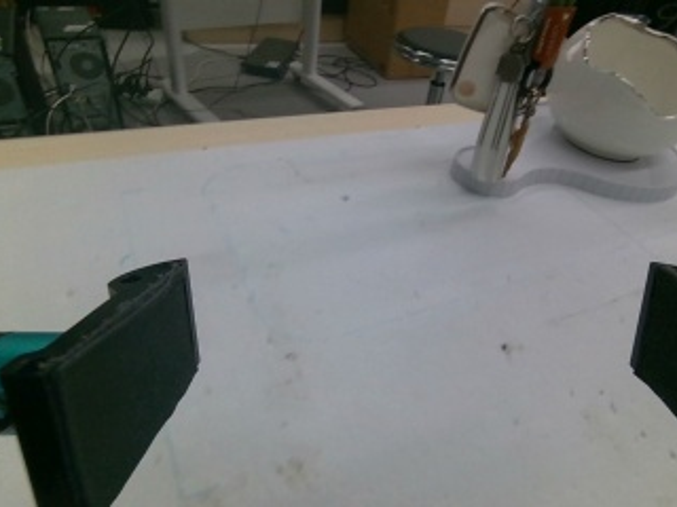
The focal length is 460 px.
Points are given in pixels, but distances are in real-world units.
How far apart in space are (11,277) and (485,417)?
25.1 centimetres

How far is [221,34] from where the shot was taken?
2.362 m

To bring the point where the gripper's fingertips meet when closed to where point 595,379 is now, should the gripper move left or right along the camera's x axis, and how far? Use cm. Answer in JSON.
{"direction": "right", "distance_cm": 11.7}

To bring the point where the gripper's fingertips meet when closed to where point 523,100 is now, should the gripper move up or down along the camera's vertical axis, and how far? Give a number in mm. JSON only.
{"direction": "up", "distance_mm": 111}

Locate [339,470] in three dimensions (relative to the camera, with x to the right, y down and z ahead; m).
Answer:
(0.001, 0.088, 0.187)

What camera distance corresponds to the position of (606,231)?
0.335m

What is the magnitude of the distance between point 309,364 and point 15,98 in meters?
1.379

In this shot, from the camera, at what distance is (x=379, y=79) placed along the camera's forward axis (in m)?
2.295

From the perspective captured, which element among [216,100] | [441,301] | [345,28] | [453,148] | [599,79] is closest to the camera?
[441,301]

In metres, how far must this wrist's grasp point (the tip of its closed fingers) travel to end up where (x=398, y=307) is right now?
0.149

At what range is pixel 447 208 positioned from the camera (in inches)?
13.26

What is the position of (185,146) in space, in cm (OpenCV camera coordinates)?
(-13.0, -9.1, 39.7)

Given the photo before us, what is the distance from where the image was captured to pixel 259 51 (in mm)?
2264

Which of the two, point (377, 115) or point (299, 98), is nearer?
point (377, 115)

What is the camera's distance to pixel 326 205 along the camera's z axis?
32.5cm

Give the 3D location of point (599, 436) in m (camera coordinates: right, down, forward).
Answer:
(0.122, 0.086, 0.206)

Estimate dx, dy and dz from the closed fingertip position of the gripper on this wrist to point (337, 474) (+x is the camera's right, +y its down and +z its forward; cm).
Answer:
(-1.8, 8.3, 7.4)

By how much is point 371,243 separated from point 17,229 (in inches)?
8.26

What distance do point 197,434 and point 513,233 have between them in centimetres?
24.1

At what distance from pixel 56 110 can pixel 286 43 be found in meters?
1.285

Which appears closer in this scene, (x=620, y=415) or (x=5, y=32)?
(x=620, y=415)

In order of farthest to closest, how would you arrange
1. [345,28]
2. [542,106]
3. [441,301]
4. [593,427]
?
1. [345,28]
2. [542,106]
3. [441,301]
4. [593,427]

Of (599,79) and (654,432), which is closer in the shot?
(654,432)

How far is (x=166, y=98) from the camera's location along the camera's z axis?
1.805 m

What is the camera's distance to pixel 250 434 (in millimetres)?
195

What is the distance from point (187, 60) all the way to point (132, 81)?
1.553 feet

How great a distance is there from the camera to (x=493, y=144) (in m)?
0.317
